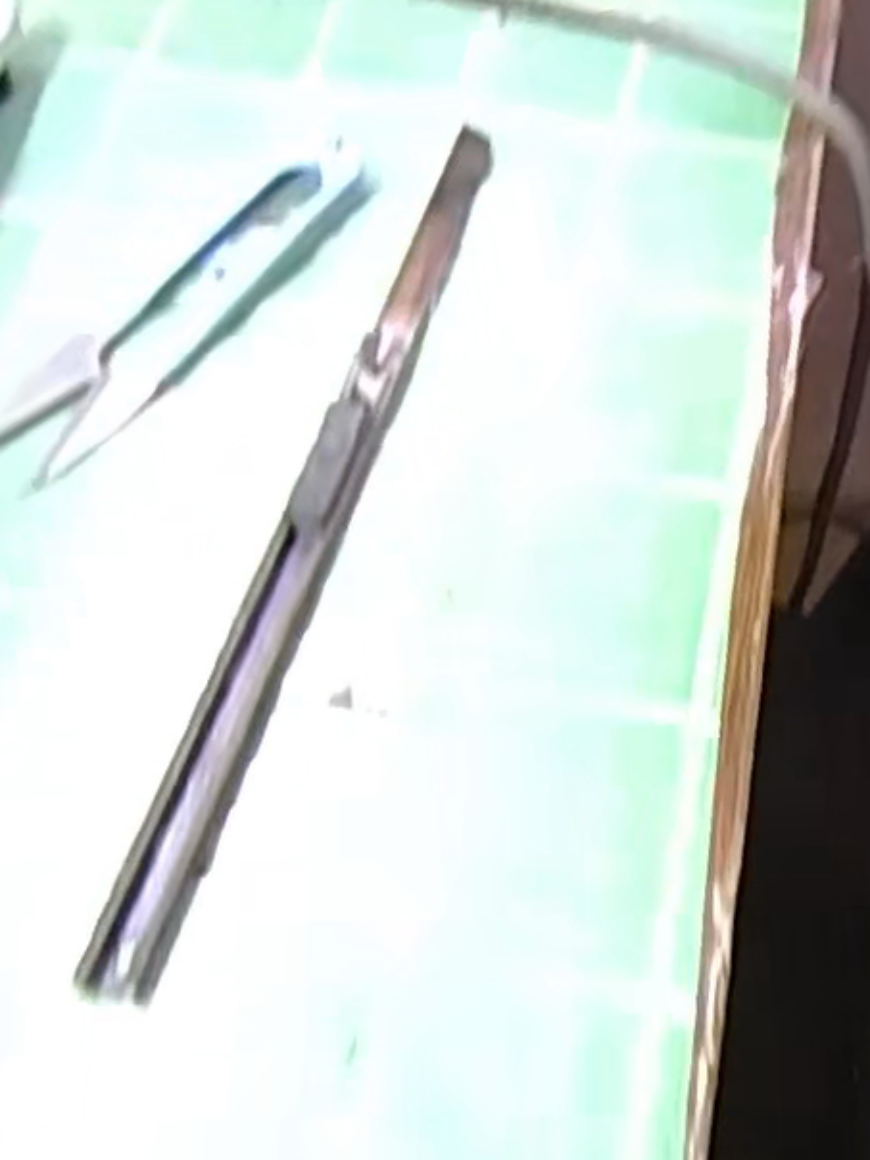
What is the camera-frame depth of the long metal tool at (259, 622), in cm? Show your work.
Edge pixels: (485, 136), (110, 998)
True size parallel to the image plane ≈ 17.6 cm
Size in pixels = √((485 - 110)² + (998 - 136)²) = 940 px
Focal length ≈ 1200 px
Distance = focal length × true size / size in pixels = 1200 × 17.6 / 940 = 22.5 cm
